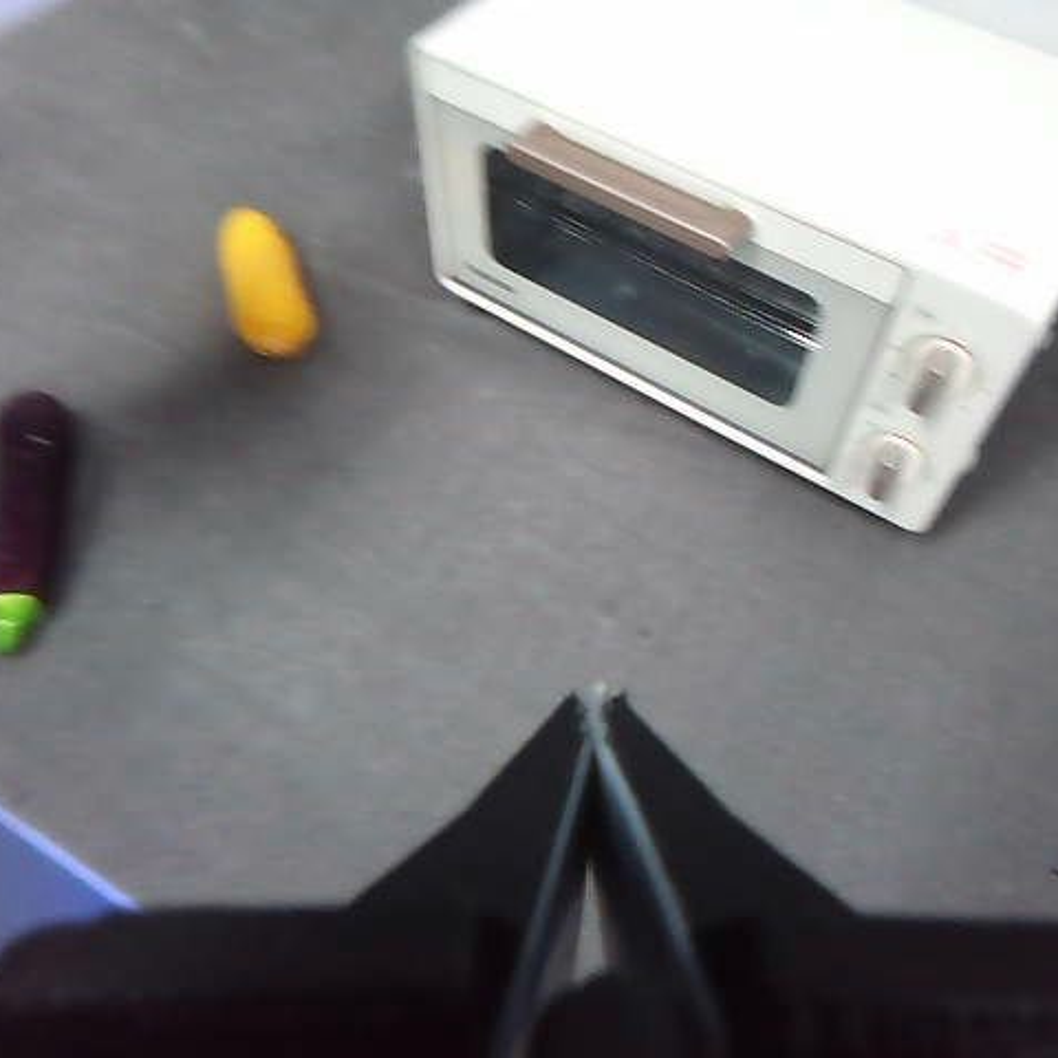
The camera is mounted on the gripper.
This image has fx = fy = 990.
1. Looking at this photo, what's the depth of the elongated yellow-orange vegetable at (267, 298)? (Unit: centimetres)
65.4 cm
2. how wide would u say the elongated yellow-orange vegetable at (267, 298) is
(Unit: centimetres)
5.2 cm
